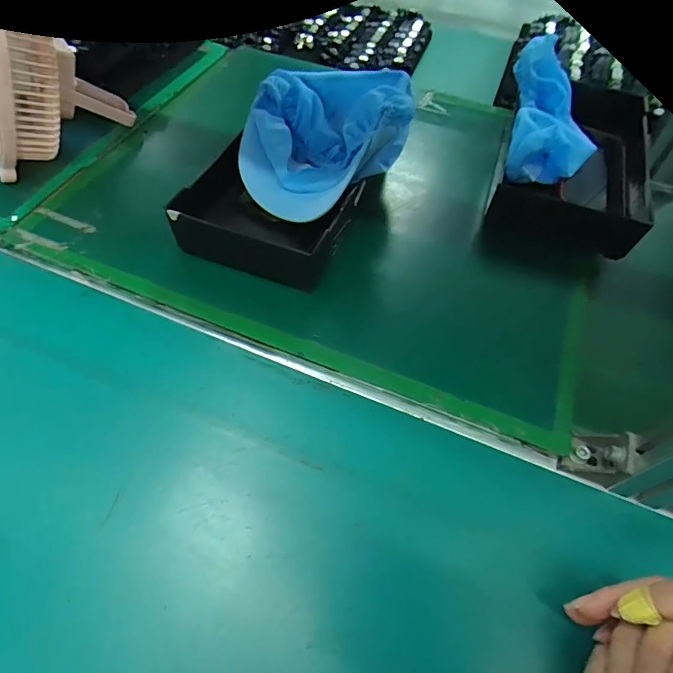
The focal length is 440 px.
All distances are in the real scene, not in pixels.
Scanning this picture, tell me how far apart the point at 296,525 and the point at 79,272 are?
0.337 metres

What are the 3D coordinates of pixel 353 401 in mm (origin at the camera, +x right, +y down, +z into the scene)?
(15, 59, 402)

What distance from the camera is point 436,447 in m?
0.377

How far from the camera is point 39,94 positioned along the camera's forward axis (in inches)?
19.89

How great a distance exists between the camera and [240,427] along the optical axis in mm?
401

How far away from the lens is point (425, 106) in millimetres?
646

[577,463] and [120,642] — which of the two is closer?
[120,642]

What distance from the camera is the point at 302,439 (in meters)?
0.390

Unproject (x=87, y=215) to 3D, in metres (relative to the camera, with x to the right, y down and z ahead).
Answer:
(-0.284, -0.137, 0.506)

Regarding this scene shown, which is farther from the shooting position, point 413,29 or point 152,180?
point 413,29

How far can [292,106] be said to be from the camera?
0.500m

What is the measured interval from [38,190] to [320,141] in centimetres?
33.8

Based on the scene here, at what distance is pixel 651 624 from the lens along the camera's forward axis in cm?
24.9

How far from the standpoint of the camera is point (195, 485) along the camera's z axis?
1.240 feet

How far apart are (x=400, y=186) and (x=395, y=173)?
0.083 feet

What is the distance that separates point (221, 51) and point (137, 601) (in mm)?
749

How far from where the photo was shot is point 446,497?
1.168 feet

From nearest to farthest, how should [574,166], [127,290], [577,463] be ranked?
[577,463], [127,290], [574,166]

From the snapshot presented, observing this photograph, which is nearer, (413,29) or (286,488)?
(286,488)

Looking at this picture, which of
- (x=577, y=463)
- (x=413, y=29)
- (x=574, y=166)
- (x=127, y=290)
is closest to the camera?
(x=577, y=463)

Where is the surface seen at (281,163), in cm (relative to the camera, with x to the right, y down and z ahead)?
(-6.0, -18.9, 48.3)

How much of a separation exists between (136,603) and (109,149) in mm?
523

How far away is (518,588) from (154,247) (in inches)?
18.47
